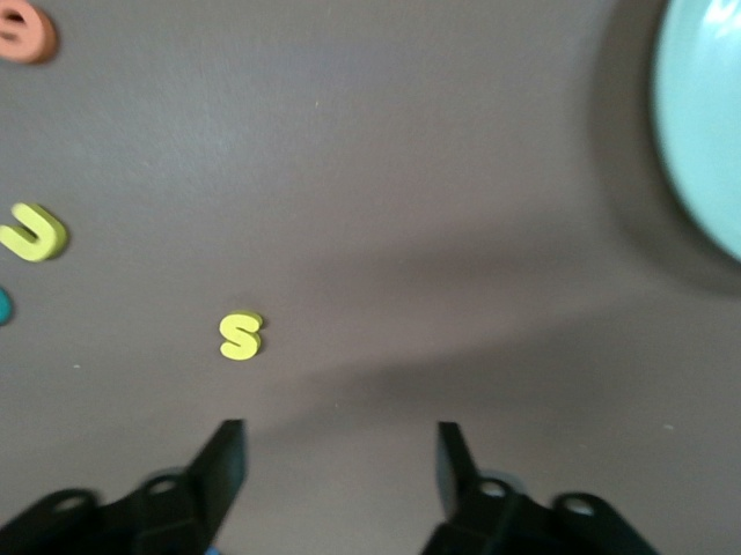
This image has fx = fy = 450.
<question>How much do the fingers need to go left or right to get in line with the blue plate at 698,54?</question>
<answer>15.7 cm to the right to line up with the blue plate at 698,54.</answer>
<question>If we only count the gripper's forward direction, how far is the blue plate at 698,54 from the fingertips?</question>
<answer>5.3 cm.</answer>
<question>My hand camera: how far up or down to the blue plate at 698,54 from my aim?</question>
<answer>Around 15.5 cm up, I think.</answer>
